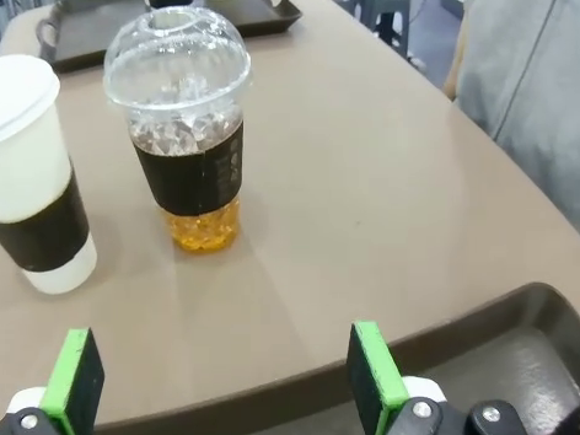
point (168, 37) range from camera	22.2 cm
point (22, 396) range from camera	8.7 cm
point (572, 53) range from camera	38.7 cm
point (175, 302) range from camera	31.0 cm
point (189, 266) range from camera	33.4 cm
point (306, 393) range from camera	24.8 cm
